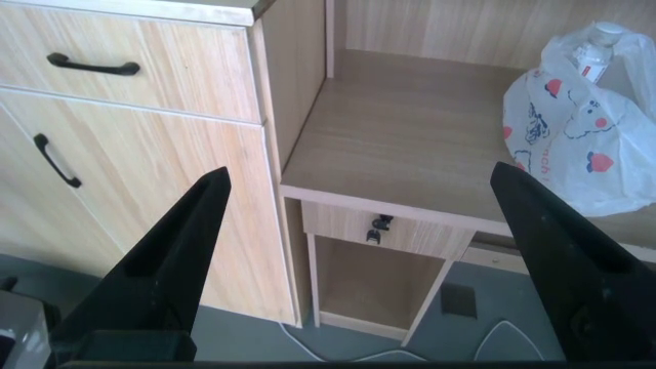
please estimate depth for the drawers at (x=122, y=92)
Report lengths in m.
0.454 m.

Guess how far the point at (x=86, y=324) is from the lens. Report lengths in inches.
2.8 in.

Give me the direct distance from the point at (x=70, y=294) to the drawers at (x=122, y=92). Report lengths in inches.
38.1 in.

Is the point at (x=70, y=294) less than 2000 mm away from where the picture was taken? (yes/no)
Yes.

